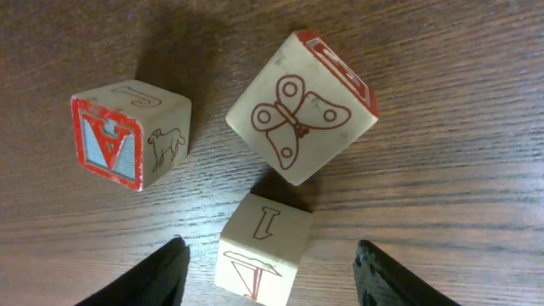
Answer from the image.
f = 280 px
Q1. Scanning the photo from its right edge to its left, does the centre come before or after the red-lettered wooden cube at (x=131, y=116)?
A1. before

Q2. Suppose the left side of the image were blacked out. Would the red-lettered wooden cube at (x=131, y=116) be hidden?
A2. yes

